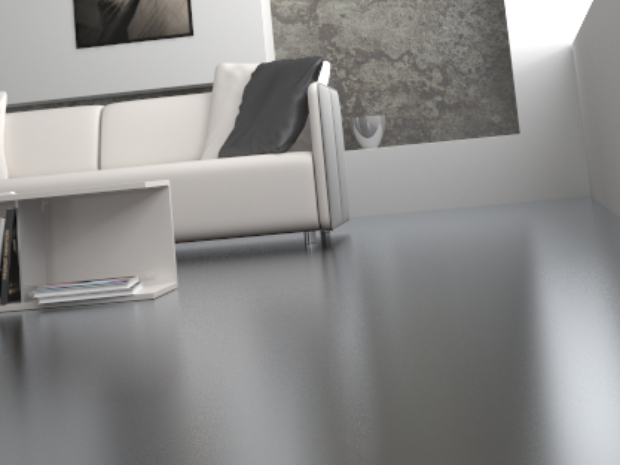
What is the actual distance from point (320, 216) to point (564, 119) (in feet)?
8.63

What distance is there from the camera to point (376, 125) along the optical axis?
25.6 feet

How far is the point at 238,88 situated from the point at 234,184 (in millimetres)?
700

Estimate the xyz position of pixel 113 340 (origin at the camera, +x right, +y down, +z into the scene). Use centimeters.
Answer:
(-40, 22, 278)

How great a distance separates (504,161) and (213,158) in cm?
233

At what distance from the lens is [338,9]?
26.3 ft

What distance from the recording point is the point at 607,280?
3.03 m

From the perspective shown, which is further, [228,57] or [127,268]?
[228,57]

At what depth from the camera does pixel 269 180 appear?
5.45 m

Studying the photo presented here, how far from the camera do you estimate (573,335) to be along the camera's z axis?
2234mm

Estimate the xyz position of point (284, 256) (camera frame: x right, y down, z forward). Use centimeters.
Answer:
(-9, 8, 490)

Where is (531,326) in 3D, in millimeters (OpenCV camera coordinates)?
(390, 159, 2389)

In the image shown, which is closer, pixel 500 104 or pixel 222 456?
pixel 222 456

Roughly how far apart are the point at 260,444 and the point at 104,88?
21.7ft

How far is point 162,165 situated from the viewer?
5525mm

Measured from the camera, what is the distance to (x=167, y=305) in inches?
135

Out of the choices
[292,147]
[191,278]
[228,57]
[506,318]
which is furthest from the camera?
[228,57]

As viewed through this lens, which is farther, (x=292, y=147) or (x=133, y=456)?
(x=292, y=147)

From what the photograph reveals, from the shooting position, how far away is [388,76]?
8000mm

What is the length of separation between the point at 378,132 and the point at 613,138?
2.83 m

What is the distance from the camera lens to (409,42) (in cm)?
797

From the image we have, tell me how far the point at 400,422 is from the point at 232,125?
437 cm

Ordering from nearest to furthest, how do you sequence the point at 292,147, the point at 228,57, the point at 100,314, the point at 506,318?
the point at 506,318 → the point at 100,314 → the point at 292,147 → the point at 228,57
